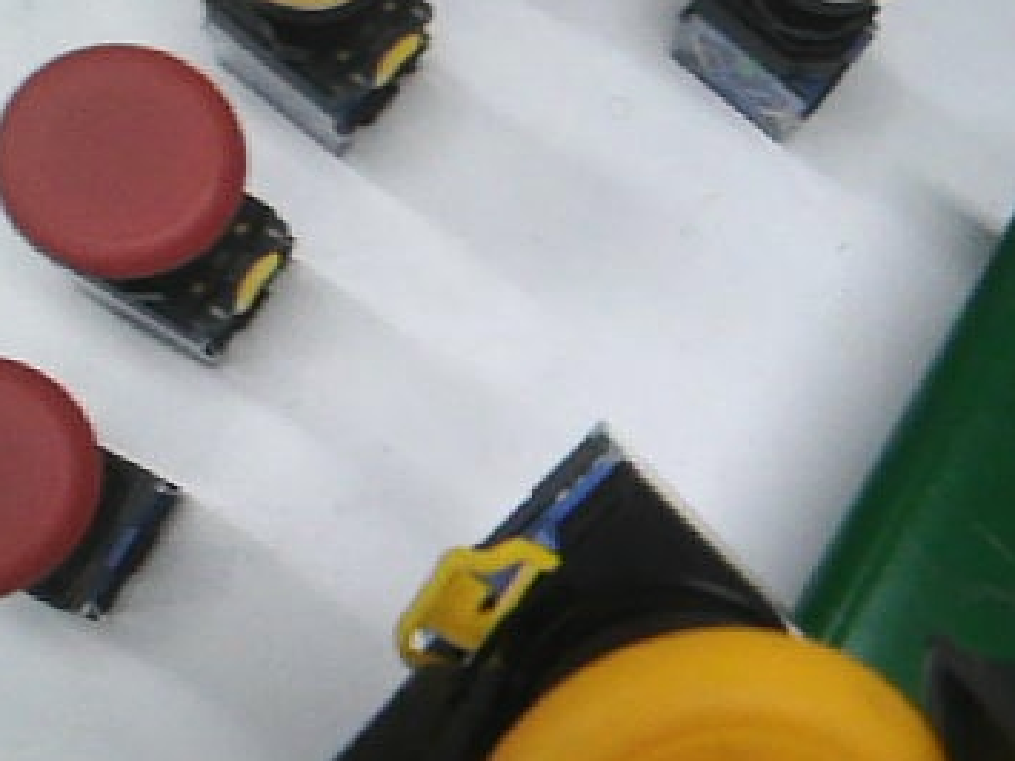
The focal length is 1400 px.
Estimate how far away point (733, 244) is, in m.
0.324
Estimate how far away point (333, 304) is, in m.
0.304
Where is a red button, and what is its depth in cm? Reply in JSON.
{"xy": [115, 147], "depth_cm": 22.5}
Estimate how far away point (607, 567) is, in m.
0.136
